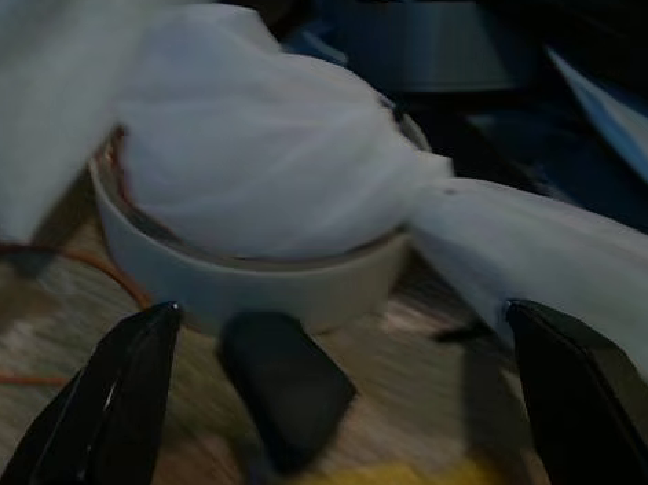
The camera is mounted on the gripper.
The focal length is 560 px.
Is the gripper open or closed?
The gripper is open, with its two fingers spread apart.

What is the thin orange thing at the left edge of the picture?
It looks like a thin orange cord or wire.

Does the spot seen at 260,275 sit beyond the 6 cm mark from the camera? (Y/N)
Y

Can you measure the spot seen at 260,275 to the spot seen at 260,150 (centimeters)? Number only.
2.4

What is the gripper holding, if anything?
Nothing that can be seen

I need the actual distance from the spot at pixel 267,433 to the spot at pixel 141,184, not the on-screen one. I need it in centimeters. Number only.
5.5

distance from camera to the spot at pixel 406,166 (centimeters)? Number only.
10.6

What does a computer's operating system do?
It manages the computer's hardware and lets other programs run.

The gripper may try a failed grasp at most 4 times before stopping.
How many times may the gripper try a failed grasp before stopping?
It may try at most 4 times.

